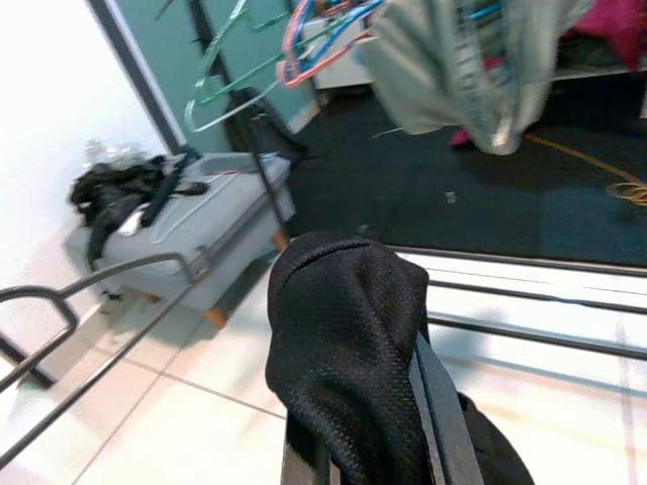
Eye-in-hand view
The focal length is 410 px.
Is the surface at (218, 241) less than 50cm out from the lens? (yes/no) No
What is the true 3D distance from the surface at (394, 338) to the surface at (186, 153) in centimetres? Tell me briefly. Straight-line distance, the surface at (394, 338) to the surface at (186, 153): 133cm.
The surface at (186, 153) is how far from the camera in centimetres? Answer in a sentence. From the viewpoint of this photo, the surface at (186, 153) is 129cm away.
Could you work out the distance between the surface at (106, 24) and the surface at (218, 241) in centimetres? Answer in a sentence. A string stretched from the surface at (106, 24) to the surface at (218, 241) would measure 80cm.
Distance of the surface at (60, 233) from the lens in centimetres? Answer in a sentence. The surface at (60, 233) lies at roughly 117cm from the camera.
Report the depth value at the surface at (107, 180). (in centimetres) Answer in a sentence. From the lens, the surface at (107, 180) is about 109cm away.
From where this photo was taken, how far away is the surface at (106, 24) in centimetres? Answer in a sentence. The surface at (106, 24) is at a depth of 124cm.
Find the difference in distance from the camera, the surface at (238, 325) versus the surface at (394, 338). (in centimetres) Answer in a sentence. Seen from the camera, the surface at (238, 325) lies further off than the surface at (394, 338) by about 111cm.
